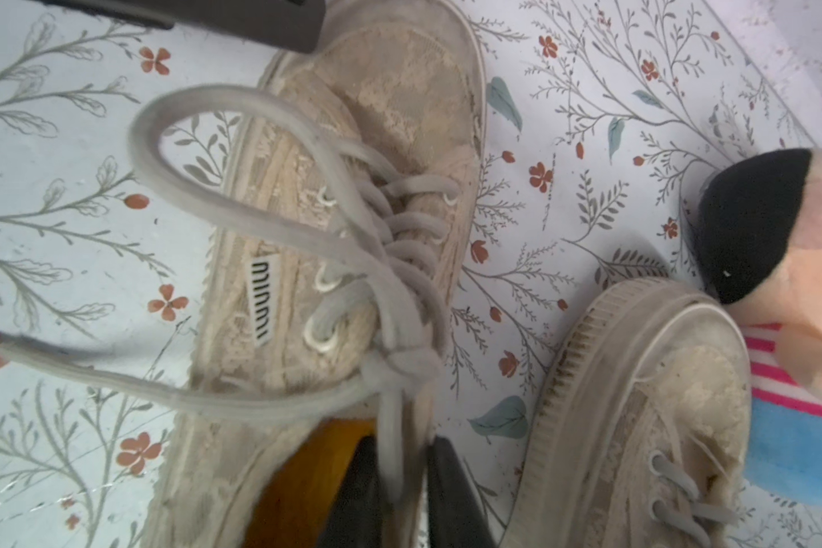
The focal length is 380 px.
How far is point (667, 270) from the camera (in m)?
0.25
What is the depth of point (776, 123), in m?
0.33
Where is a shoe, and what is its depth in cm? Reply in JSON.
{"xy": [639, 431], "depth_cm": 16.0}
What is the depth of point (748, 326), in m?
0.21
